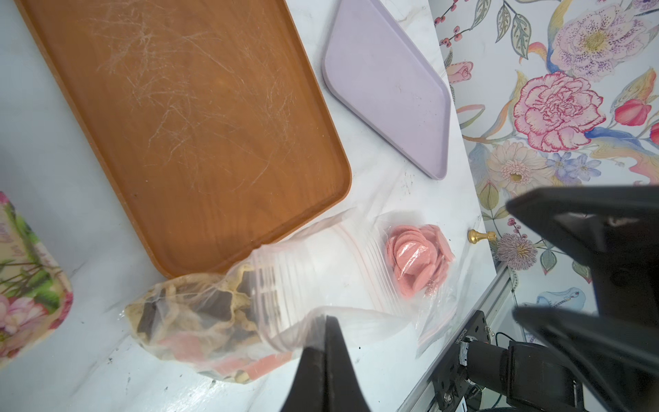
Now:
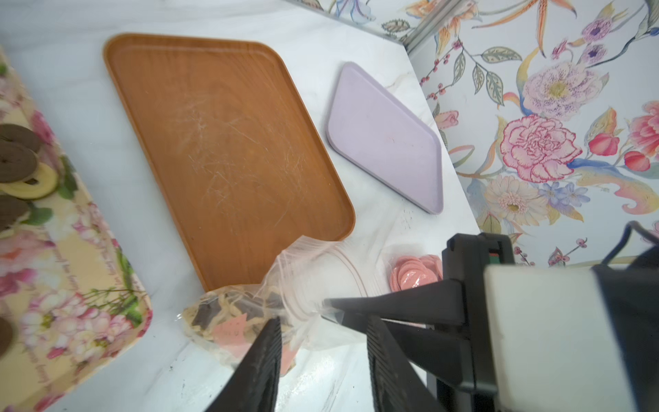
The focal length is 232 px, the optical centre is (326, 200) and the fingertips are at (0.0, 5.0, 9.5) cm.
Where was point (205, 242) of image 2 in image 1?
[154, 201]
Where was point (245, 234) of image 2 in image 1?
[211, 192]
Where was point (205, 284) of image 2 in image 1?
[155, 256]
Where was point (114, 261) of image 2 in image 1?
[7, 223]
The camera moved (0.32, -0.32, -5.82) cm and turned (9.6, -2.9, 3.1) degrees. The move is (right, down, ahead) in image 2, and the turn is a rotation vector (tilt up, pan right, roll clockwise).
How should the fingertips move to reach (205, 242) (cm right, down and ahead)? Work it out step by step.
Match in image 1: (154, 201)
Lens distortion: small
With the camera's turn undone = (154, 201) rotated by (-9.6, 2.9, -3.1) degrees = (170, 248)
Disparity in x = 170 - 205 = -35 px
Pixels from centre = 170 - 326 = -156 px
Depth = (focal length · move right - pixels from centre · move ahead) / disparity = (232 · 0.32 - (-156) · (-5.82)) / (-35) = (74.24 - 907.92) / (-35) = -833.68 / (-35) = 23.8 cm
Right of the camera ≈ -12.4 cm
Down from the camera ≈ 4.0 cm
From the fingertips = (right, down, depth) - fingertips = (-12.4, 4.0, 23.8) - (0.0, 5.0, 9.5) = (-12.4, -1.0, 14.3) cm
Between the fingers? no
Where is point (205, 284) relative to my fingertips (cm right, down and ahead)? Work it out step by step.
Match in image 1: (155, 256)
Lens distortion: small
With the camera's turn undone = (155, 256) rotated by (-9.6, 2.9, -3.1) degrees = (167, 306)
Disparity in x = 167 - 205 = -38 px
Pixels from centre = 167 - 326 = -159 px
Depth = (focal length · move right - pixels from centre · move ahead) / disparity = (232 · 0.32 - (-159) · (-5.82)) / (-38) = (74.24 - 925.38) / (-38) = -851.14 / (-38) = 22.4 cm
Right of the camera ≈ -11.7 cm
Down from the camera ≈ 7.6 cm
From the fingertips = (right, down, depth) - fingertips = (-11.7, 7.6, 22.4) - (0.0, 5.0, 9.5) = (-11.7, 2.6, 12.9) cm
Between the fingers? no
